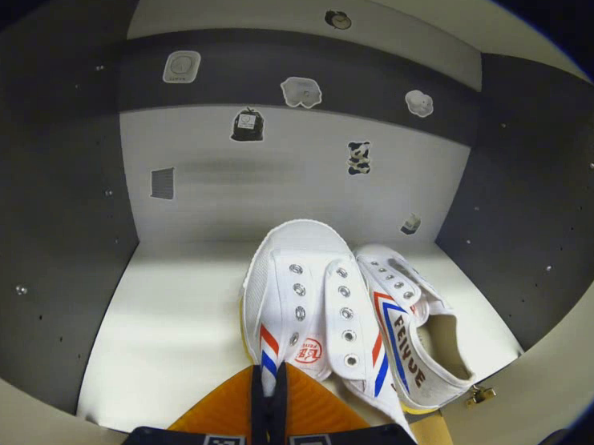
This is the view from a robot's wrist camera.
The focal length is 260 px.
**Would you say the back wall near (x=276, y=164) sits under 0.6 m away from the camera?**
yes

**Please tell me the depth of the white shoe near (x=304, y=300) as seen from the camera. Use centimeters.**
approximately 14.6 cm

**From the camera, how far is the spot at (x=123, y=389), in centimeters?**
approximately 13.0 cm

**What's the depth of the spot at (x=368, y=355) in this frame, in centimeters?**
approximately 12.2 cm

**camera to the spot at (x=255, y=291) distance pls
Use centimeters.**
approximately 14.5 cm

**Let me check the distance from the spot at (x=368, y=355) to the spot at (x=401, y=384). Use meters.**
approximately 0.061 m

